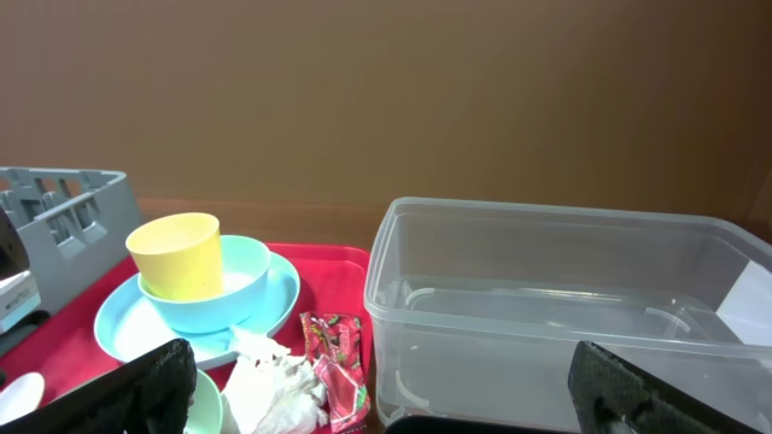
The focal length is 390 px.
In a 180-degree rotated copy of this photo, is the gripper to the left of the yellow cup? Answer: yes
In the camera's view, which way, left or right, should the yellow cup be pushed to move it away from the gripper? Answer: left
